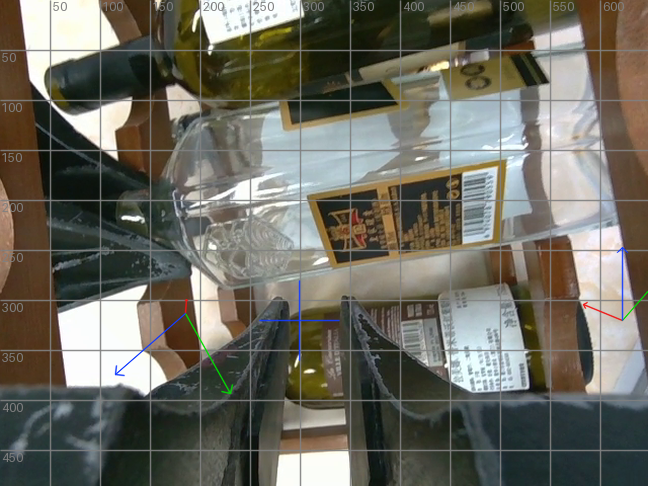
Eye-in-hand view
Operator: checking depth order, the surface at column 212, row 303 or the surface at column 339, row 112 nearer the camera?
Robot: surface at column 339, row 112
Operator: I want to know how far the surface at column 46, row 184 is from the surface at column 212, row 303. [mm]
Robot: 193
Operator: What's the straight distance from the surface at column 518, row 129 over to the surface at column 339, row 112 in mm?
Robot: 65
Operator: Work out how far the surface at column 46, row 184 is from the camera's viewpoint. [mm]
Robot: 215
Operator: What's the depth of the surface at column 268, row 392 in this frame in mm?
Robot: 99
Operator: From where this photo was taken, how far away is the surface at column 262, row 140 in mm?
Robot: 171
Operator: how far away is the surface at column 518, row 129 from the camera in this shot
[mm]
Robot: 156
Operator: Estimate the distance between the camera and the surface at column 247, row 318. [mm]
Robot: 346
